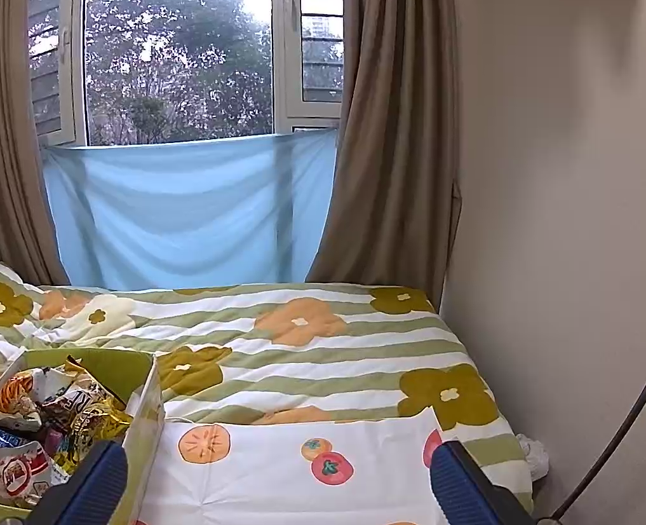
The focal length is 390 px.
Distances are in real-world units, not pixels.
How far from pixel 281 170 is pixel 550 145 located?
1.12 m

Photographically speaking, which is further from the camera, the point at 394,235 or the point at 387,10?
the point at 394,235

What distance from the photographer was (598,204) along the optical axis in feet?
2.49

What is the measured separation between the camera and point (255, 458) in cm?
51.1

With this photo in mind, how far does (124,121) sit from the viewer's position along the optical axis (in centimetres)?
156.0

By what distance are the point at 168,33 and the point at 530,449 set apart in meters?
2.09

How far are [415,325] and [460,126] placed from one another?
2.778 ft

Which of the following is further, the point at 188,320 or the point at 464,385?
the point at 188,320

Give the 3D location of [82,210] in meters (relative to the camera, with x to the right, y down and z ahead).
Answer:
(-1.085, -0.286, 1.555)

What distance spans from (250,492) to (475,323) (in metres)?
1.17

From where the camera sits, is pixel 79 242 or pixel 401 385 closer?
pixel 401 385

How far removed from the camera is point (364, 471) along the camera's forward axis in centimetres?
50.2

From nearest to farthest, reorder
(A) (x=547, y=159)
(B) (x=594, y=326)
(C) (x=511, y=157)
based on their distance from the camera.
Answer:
(B) (x=594, y=326) → (A) (x=547, y=159) → (C) (x=511, y=157)

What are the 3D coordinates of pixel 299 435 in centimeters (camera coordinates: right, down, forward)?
(-3.3, 26.7, 56.4)

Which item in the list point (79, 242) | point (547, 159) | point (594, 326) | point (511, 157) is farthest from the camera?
point (79, 242)

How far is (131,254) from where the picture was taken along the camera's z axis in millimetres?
1657

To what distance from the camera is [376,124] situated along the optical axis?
4.915 feet

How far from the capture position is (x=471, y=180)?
4.757 ft

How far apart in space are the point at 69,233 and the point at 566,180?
1.94m

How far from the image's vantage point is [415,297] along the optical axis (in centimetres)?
150.2

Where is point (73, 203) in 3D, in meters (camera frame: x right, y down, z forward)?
(-1.130, -0.328, 1.537)

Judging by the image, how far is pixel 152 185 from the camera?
5.284 feet

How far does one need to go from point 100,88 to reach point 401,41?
1330 mm
